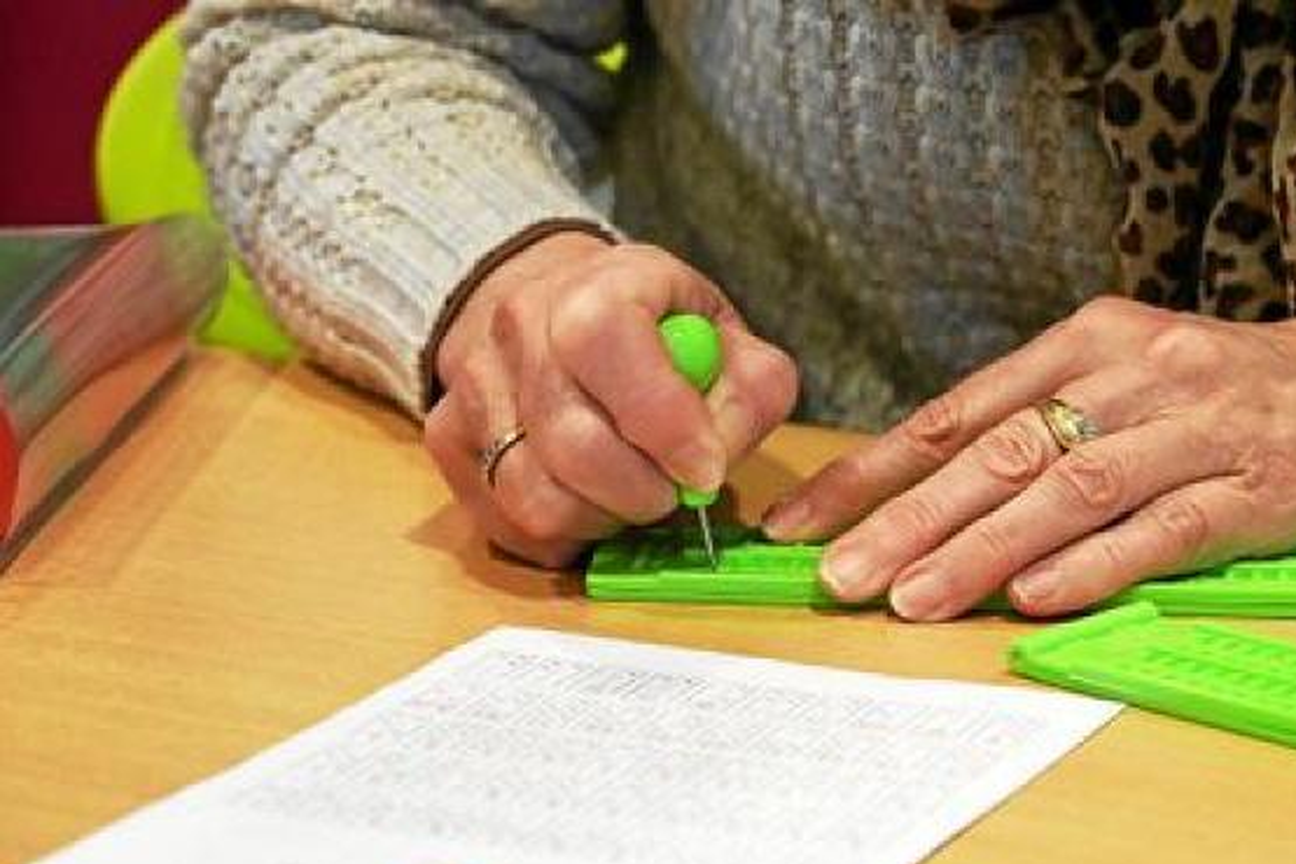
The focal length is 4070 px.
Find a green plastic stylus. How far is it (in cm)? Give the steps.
Pixel: (701, 377)
Opposite edges: (690, 314), (711, 566)
Size in pixels = sqrt((711 - 690)^2 + (566 - 314)^2) = 253 px
Real size ≈ 5.7 cm
Distance = focal length * real size / size in pixels = 4070 * 5.7 / 253 = 91.7 cm
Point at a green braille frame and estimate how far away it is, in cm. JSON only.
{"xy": [1203, 591], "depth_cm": 90.4}
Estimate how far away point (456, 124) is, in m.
1.085
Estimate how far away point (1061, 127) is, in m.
1.054
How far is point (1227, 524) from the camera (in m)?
0.913
